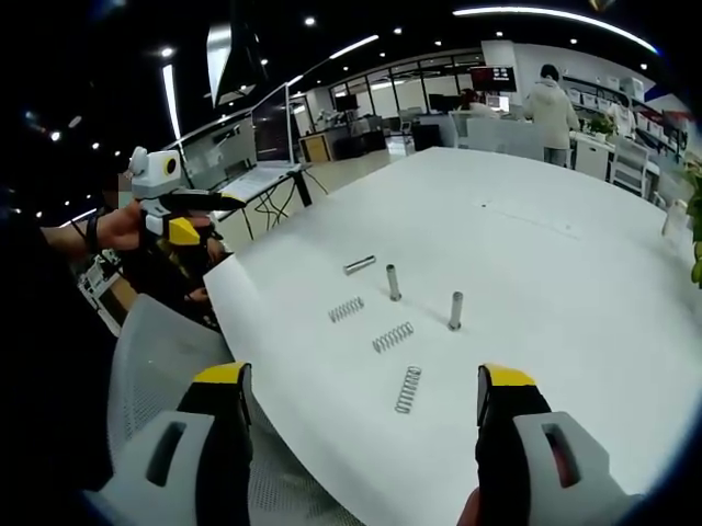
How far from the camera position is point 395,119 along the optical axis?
16.843 feet

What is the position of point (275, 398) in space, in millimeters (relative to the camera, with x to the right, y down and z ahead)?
(-105, 162, 244)

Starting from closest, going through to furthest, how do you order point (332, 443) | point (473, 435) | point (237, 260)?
point (473, 435) < point (332, 443) < point (237, 260)

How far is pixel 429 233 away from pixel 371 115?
5.822m

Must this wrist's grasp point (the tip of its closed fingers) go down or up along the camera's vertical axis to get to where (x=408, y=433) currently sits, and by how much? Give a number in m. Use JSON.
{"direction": "down", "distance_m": 0.102}

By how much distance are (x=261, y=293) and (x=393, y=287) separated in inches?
10.17

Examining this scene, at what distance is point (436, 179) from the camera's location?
0.682 metres

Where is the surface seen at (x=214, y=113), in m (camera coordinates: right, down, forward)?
(-3.724, -3.969, 4.070)

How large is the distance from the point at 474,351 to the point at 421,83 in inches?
254.64

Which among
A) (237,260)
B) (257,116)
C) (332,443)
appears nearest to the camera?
(332,443)

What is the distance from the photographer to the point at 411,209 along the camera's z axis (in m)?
0.541

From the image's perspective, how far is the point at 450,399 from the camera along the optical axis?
202mm

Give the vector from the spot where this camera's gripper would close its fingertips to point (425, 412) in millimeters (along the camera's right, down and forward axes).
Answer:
(63, 86, 73)

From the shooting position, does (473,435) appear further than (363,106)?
No

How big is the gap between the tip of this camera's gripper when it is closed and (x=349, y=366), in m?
0.151

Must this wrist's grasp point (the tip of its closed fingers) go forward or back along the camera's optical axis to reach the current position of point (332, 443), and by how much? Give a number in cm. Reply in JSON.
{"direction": "forward", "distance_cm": 6.5}

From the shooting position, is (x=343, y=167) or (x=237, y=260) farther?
(x=343, y=167)

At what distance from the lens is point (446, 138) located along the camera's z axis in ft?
12.379

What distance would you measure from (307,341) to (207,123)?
659.5 cm

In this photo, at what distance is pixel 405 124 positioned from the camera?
4934mm

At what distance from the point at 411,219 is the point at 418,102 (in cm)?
609.4

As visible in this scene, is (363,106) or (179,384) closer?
(179,384)

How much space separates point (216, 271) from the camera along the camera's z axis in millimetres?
543

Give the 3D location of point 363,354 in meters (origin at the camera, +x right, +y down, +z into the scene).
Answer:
(0.004, 0.106, 0.273)

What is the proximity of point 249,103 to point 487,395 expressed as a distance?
22.217 ft

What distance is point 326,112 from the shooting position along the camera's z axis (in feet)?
15.688

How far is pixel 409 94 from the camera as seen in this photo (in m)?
4.684
